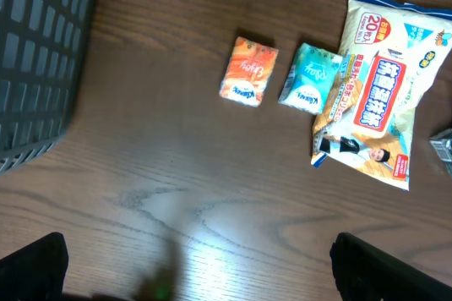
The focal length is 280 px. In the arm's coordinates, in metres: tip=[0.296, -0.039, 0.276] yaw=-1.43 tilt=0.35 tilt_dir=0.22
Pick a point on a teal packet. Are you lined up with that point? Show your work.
Teal packet: pixel (317, 63)
Going straight down, the gripper lands at: (201, 155)
Gap right in the picture ≈ 0.137 m
Gap up in the picture ≈ 0.116 m
Picture right, in the arm's axes = (cos(yaw), sin(yaw)) = (cos(-1.43), sin(-1.43)) = (0.140, -0.990)
Picture up, in the arm's axes = (-sin(yaw), cos(yaw)) = (0.990, 0.140)
Move = gap right * picture right + gap up * picture up = 0.137 * (0.140, -0.990) + 0.116 * (0.990, 0.140) = (0.134, -0.119) m
Target = tip + move = (0.296, -0.039) + (0.134, -0.119) = (0.430, -0.158) m
Length of the move = sqrt(0.134^2 + (-0.119)^2) = 0.179 m
Lined up (within 0.02 m)? 0.179 >= 0.02, so no
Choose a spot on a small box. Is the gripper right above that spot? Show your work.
Small box: pixel (446, 142)
Going straight down, the gripper lands at: (201, 155)
Gap right in the picture ≈ 0.311 m
Gap up in the picture ≈ 0.025 m
Picture right, in the arm's axes = (cos(yaw), sin(yaw)) = (cos(-1.43), sin(-1.43)) = (0.140, -0.990)
Picture up, in the arm's axes = (-sin(yaw), cos(yaw)) = (0.990, 0.140)
Move = gap right * picture right + gap up * picture up = 0.311 * (0.140, -0.990) + 0.025 * (0.990, 0.140) = (0.068, -0.304) m
Target = tip + move = (0.296, -0.039) + (0.068, -0.304) = (0.364, -0.343) m
Length of the move = sqrt(0.068^2 + (-0.304)^2) = 0.312 m
Lined up (within 0.02 m)? 0.312 >= 0.02, so no
